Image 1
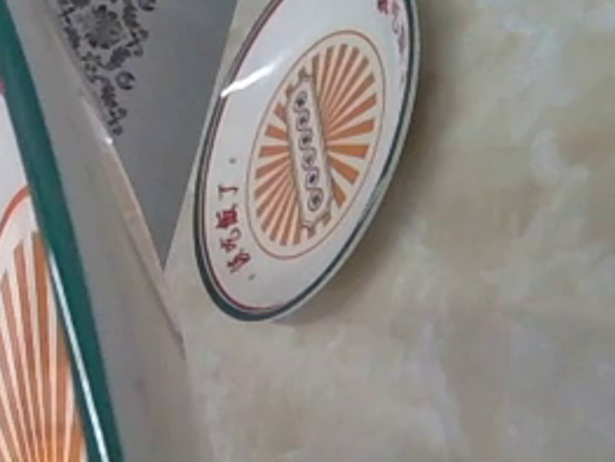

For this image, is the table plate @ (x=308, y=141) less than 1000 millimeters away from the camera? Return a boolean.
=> true
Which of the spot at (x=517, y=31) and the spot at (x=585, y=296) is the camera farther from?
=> The spot at (x=517, y=31) lies farther out.
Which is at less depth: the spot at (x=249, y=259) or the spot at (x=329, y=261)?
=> The spot at (x=329, y=261), I think.
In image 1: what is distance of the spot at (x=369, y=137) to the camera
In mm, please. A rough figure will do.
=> Estimated at 472 millimeters.
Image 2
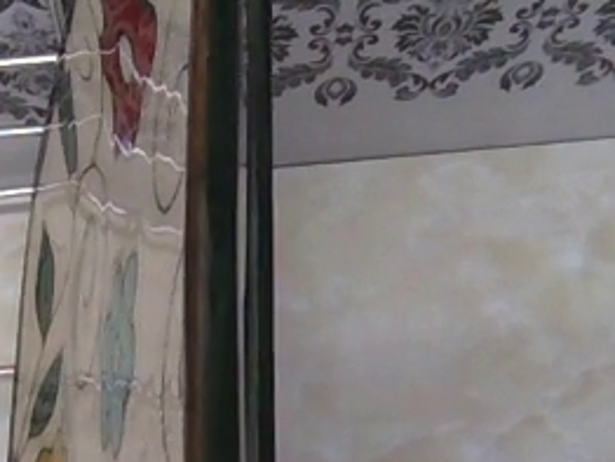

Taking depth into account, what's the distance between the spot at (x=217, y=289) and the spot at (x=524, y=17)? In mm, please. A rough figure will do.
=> 236 millimeters or so.
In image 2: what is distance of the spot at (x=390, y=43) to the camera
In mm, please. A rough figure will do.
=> Approximately 289 millimeters.
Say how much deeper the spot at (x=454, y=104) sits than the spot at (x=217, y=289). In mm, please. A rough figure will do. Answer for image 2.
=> by 250 millimeters
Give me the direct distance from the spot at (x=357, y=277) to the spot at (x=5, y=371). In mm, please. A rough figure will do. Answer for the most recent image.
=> Around 124 millimeters, point to point.
